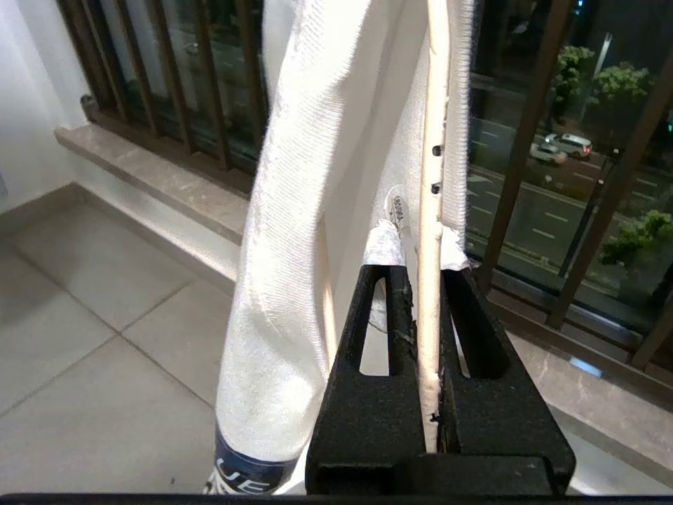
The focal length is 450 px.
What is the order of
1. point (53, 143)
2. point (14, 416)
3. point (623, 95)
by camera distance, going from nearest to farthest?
point (623, 95) → point (14, 416) → point (53, 143)

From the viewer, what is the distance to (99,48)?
3.700 ft

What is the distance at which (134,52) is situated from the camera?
1.054m

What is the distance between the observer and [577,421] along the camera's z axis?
2.124ft

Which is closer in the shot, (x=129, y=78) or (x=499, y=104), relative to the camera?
(x=499, y=104)

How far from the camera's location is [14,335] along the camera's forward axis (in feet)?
3.774

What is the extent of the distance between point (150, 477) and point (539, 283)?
0.806 m

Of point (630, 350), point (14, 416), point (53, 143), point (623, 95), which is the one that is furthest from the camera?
point (53, 143)

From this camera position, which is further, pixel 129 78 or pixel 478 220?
pixel 129 78

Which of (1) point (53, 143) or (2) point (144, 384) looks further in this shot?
(1) point (53, 143)

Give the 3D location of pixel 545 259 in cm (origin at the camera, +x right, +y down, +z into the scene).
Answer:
(33.3, 1.2, 69.8)

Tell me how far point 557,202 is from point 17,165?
4.697 feet

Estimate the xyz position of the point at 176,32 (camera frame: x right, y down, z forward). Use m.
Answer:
(-0.321, -0.442, 0.937)

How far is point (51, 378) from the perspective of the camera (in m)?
1.059

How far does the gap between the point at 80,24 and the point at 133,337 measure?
2.482 feet

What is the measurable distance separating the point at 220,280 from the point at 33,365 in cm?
45.0

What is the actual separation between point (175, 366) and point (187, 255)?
32.3 cm

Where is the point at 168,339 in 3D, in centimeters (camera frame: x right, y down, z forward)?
(-40.3, 20.9, 112.5)

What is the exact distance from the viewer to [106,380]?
1050 millimetres

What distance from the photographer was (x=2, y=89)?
1241mm

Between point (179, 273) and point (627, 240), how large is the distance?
3.555 ft

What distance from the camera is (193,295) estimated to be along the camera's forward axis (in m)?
1.226

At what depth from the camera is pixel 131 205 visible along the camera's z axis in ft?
4.418
